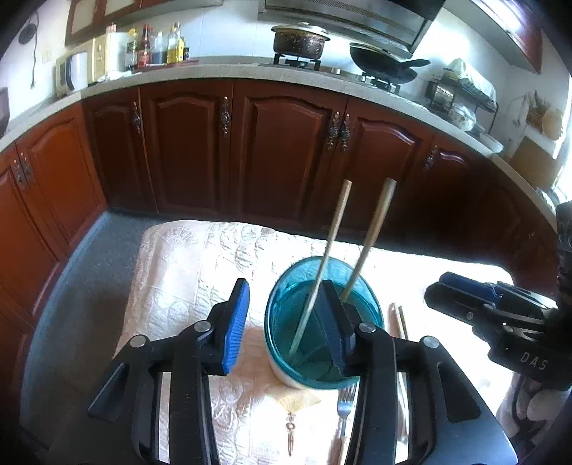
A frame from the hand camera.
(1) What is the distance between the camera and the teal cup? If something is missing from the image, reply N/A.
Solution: 20.7 cm.
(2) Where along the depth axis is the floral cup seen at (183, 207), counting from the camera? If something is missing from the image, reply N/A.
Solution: N/A
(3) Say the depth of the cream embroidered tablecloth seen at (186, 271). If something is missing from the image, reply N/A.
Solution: 29.1 cm.
